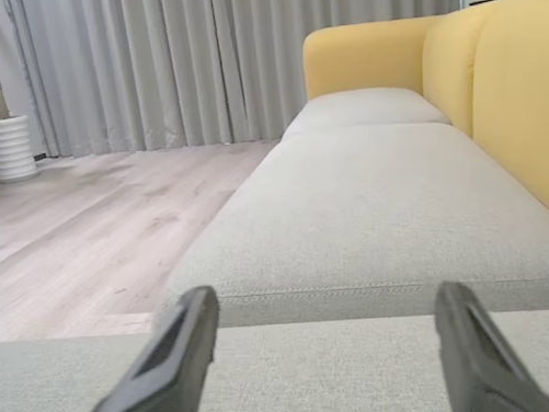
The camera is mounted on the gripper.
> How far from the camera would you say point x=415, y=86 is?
2.69m.
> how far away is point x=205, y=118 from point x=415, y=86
1.63m.
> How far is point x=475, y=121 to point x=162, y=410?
1.59m.
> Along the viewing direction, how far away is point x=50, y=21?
3.81m.
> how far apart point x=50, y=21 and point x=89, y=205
1.83m.
